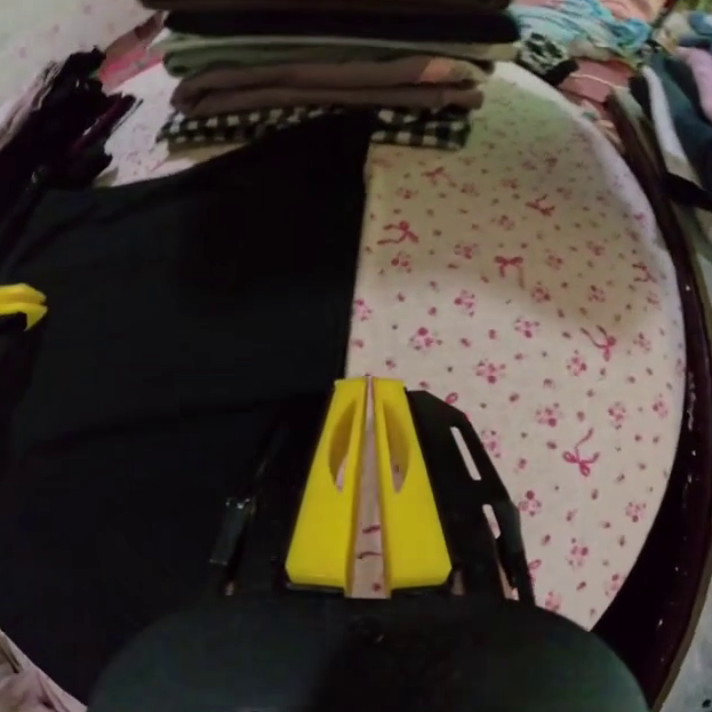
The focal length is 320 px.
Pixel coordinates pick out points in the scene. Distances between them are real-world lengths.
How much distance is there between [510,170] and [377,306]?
26.3 centimetres

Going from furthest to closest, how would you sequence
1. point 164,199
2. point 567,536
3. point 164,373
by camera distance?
point 164,199, point 164,373, point 567,536

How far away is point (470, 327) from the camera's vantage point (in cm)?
26.6

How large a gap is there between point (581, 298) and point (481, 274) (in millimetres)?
106

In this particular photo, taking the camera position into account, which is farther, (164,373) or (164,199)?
(164,199)

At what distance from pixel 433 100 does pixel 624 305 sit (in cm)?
31.8

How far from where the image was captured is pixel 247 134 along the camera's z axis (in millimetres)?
379

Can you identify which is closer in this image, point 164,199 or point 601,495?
point 601,495

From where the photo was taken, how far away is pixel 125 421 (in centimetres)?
25.0

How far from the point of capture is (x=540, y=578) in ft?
0.610

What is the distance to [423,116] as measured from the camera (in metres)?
0.338

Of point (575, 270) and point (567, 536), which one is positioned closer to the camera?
point (567, 536)

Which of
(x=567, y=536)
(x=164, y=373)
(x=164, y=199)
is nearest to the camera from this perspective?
(x=567, y=536)

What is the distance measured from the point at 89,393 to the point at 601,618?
532 mm

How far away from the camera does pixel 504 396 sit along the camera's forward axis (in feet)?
0.794

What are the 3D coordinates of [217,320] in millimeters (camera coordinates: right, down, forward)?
(-126, -34, 278)

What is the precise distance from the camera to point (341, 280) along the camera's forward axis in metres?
0.286

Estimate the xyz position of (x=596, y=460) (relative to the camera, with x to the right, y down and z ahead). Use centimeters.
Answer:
(20.3, 8.4, 21.6)

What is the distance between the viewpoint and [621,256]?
28.5 cm

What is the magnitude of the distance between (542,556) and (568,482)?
0.206 feet

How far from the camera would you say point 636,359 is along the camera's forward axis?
242 mm

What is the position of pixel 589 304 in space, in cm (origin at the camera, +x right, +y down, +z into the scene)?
(23.0, -5.5, 26.6)

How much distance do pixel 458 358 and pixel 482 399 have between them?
0.039 m
